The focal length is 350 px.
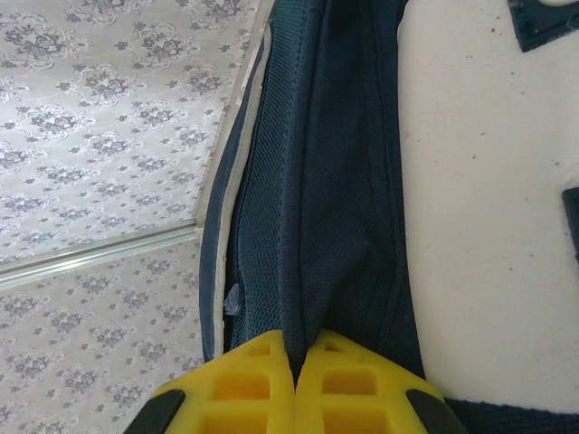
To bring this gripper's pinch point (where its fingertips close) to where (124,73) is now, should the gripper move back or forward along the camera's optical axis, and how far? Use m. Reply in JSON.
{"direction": "forward", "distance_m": 0.340}

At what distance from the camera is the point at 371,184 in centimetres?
9.6

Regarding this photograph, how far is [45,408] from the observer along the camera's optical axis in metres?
0.601

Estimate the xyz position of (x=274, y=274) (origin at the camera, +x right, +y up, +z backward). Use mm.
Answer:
(-5, -16, -96)

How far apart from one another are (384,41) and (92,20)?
384 millimetres

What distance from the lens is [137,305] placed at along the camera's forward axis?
2.422 feet

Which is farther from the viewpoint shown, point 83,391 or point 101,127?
point 83,391

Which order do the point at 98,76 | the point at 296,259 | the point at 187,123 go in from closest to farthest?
1. the point at 296,259
2. the point at 98,76
3. the point at 187,123

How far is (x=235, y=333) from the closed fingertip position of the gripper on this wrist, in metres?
0.024

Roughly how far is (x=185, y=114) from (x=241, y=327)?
497 mm

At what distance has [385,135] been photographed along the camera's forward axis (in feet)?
0.319

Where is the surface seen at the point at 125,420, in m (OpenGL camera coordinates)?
(-0.301, -0.370, -0.633)

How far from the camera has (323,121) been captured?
9.1 centimetres

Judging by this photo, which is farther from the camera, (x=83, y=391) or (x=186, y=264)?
(x=186, y=264)

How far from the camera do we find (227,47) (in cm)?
46.8

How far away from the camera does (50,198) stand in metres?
0.563

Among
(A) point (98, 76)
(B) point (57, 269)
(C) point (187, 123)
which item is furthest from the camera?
(B) point (57, 269)

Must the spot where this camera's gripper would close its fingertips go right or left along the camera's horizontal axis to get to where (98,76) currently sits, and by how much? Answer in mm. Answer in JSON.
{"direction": "left", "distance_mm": 234}

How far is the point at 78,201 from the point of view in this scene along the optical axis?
601 mm

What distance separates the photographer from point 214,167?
654 millimetres

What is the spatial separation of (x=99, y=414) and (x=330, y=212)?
73.2cm

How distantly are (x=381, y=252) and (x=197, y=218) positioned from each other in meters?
0.759

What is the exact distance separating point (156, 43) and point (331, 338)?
0.443 metres

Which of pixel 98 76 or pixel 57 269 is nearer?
pixel 98 76

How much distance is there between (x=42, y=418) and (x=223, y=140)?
562 millimetres

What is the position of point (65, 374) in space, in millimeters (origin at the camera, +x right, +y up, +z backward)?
(-409, -287, -633)

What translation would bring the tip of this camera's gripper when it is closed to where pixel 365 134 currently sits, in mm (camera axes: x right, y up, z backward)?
(20, 58, -4)
